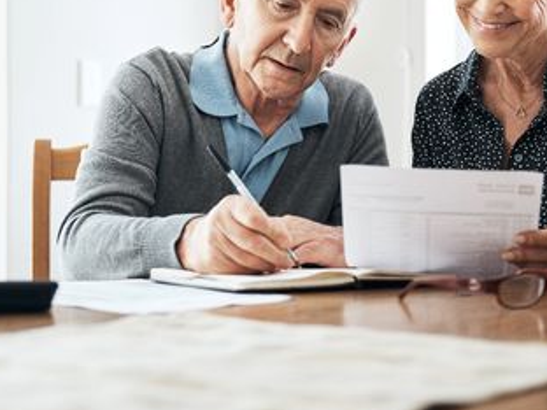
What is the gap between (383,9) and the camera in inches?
150

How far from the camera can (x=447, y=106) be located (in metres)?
1.97

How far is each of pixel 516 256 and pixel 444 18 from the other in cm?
247

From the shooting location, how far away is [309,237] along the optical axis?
1.61m

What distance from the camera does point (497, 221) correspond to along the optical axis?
4.67 feet

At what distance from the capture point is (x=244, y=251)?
1438 mm

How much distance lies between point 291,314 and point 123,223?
0.53 meters

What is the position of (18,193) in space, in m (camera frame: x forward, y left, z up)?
(3.30, 0.61, 0.03)

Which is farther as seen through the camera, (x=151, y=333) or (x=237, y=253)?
(x=237, y=253)

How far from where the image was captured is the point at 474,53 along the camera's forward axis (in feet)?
6.51

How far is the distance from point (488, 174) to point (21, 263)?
2115 millimetres

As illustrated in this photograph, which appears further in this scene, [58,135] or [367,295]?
[58,135]

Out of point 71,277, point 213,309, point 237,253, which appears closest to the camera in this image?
point 213,309

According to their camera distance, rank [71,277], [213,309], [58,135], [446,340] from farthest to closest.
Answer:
1. [58,135]
2. [71,277]
3. [213,309]
4. [446,340]

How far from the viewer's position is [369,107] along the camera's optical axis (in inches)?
78.8

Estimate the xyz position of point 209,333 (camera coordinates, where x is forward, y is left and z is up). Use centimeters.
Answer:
(94, 4, -9)

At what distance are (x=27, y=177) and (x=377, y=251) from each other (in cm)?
197

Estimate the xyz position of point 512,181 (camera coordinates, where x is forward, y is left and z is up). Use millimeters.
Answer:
(1407, -243, 24)

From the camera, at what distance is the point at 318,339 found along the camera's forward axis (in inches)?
36.0

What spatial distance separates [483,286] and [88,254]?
0.53 meters

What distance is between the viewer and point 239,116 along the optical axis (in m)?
1.87

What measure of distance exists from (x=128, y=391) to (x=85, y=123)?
286cm

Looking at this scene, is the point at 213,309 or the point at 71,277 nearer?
the point at 213,309
